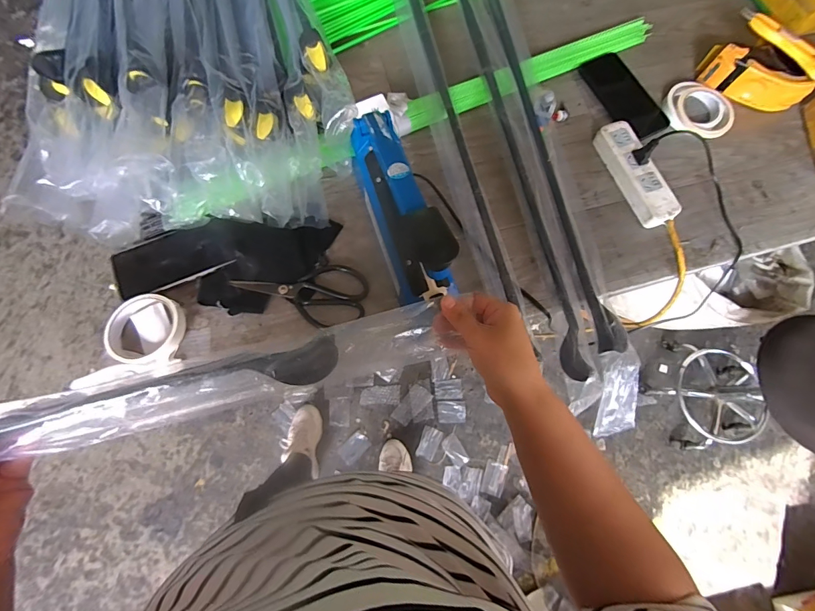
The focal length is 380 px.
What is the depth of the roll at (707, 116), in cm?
62.2
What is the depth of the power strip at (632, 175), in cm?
57.5
